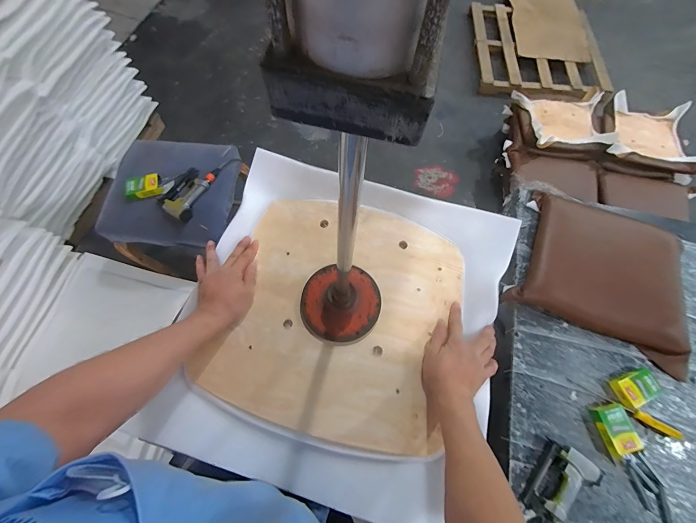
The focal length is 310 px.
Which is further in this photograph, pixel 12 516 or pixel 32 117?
pixel 32 117

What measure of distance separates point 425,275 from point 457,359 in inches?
6.97

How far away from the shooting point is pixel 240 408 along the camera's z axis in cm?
50.6

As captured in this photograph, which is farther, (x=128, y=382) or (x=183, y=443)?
(x=183, y=443)

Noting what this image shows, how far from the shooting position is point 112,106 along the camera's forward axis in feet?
5.694

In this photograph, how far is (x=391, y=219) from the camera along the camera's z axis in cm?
65.4

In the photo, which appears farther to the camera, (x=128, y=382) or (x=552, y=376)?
(x=552, y=376)

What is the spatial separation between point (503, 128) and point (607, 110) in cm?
57.2

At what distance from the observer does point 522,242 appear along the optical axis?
1076 mm

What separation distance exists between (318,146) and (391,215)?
67.78 inches

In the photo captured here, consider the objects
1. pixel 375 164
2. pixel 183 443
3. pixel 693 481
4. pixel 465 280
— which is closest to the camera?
pixel 183 443

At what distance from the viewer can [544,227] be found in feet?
3.483

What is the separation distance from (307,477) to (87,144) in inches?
78.69

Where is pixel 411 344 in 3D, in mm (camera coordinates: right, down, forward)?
(115, 149, 560)

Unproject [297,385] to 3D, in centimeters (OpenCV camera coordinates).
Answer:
(-8.6, 20.8, 52.1)

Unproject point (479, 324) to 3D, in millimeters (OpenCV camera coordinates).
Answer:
(248, 118, 584)

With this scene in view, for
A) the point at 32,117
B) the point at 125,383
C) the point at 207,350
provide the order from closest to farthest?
1. the point at 125,383
2. the point at 207,350
3. the point at 32,117

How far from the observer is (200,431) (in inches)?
19.32

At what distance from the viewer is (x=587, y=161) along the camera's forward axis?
182.8 centimetres

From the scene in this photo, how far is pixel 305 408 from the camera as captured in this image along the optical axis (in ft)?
1.666

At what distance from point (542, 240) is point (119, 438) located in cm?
120.4

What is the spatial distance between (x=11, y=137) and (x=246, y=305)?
1.550 m

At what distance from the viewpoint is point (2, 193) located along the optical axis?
1.326m
